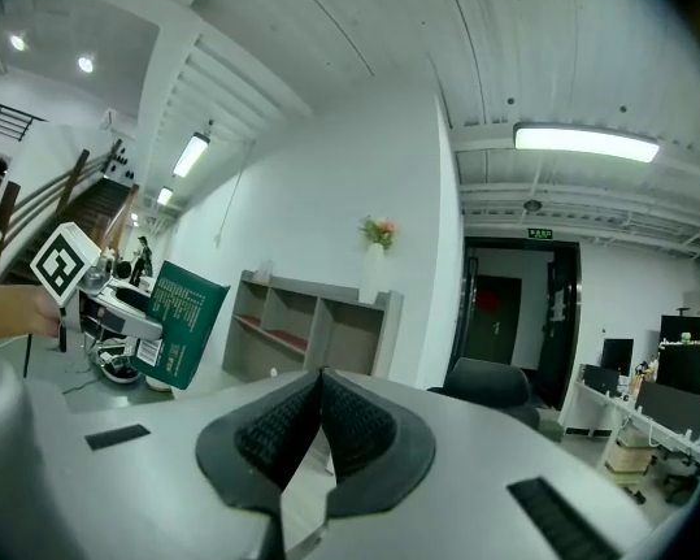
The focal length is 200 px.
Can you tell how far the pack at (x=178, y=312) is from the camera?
approx. 0.19 m
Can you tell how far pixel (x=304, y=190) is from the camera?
approx. 1.10 m
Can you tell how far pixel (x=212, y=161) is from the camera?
approx. 2.24 m
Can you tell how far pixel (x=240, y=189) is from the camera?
approx. 1.68 m
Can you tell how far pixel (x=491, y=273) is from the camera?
approx. 4.02 m
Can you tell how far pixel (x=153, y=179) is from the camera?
approx. 2.54 m
